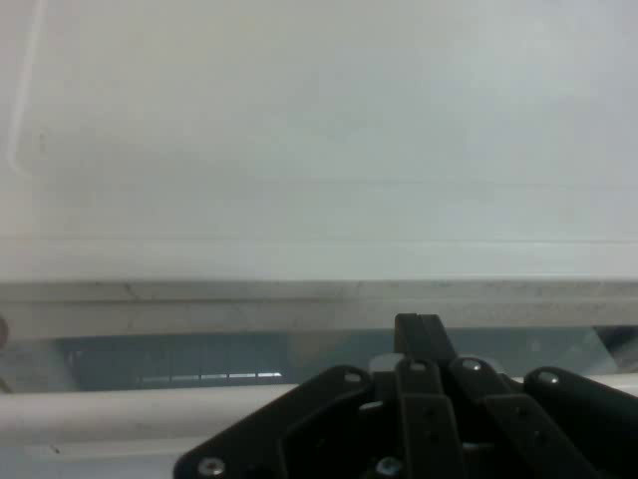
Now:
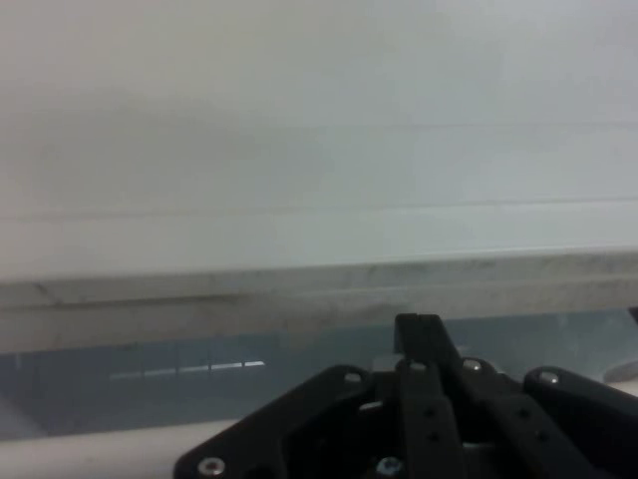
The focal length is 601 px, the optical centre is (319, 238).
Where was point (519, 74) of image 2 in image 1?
[481, 143]
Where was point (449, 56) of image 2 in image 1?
[427, 128]
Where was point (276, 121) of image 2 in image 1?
[295, 173]
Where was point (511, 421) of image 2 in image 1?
on the gripper
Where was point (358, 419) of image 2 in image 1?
moved
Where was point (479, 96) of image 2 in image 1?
[449, 159]
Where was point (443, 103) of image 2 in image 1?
[420, 163]
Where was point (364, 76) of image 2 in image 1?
[362, 141]
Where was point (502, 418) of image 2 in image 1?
on the gripper
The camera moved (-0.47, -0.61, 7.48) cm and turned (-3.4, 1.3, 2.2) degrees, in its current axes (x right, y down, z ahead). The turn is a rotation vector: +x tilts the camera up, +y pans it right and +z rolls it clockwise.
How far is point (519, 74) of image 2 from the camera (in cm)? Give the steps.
Same point in image 1: (481, 143)
Lens distortion: small
Without the rotation = (481, 143) rotated by (3.4, -1.3, -2.2) degrees = (464, 101)
Parallax in x = 464 - 519 = -55 px
Pixels from centre = 464 - 319 = 145 px
Depth = (focal length * move right - pixels from centre * move ahead) / parallax = (601 * (-0.47) - 145 * 7.48) / (-55) = (-282.47 - 1084.6) / (-55) = -1367.07 / (-55) = 24.9 cm
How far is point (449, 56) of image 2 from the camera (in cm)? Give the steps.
Same point in image 1: (427, 128)
Lens distortion: small
Without the rotation = (427, 128) rotated by (3.4, -1.3, -2.2) degrees = (409, 87)
Parallax in x = 409 - 449 = -40 px
Pixels from centre = 409 - 319 = 90 px
Depth = (focal length * move right - pixels from centre * move ahead) / parallax = (601 * (-0.47) - 90 * 7.48) / (-40) = (-282.47 - 673.2) / (-40) = -955.67 / (-40) = 23.9 cm
